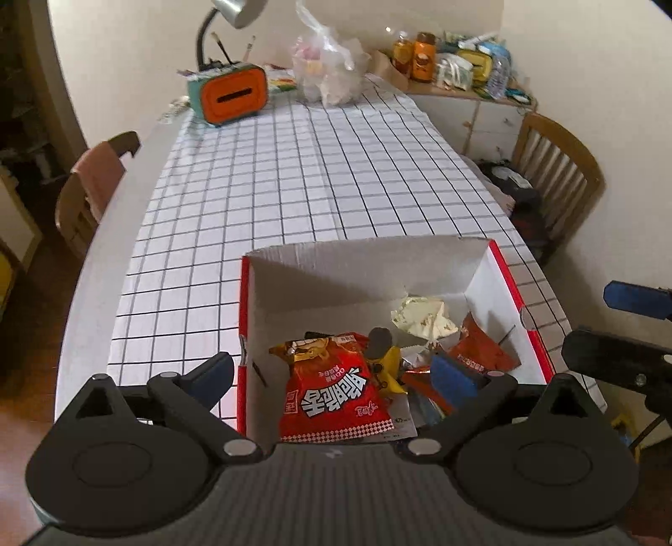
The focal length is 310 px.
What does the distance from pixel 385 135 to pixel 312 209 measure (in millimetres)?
331

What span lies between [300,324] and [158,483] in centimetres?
33.6

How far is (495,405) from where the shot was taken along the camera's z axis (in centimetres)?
7.3

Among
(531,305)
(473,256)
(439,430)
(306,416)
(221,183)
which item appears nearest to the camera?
(439,430)

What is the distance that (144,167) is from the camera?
61.7 centimetres

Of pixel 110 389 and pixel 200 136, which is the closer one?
pixel 110 389

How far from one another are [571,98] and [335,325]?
1143mm

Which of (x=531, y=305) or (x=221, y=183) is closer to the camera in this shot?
(x=531, y=305)

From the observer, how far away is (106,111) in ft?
2.92

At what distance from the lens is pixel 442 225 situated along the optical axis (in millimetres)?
498

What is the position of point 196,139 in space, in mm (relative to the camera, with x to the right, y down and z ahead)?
(-343, -350, 682)

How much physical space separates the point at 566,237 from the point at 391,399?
104.7cm

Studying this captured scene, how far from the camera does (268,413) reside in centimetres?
30.9

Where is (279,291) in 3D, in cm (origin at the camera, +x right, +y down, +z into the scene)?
(-6.2, 1.4, 36.0)

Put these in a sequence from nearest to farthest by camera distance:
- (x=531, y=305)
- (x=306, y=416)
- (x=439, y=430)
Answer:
(x=439, y=430), (x=306, y=416), (x=531, y=305)

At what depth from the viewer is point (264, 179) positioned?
56.9cm

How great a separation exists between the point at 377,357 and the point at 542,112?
1219 mm

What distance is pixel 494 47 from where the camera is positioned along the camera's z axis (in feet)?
2.95

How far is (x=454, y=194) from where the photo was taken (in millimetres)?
553

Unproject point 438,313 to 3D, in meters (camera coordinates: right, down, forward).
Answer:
(0.116, 0.038, 0.336)

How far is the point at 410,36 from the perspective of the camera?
840 millimetres

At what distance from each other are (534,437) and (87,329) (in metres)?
0.52

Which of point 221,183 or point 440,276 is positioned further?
point 221,183
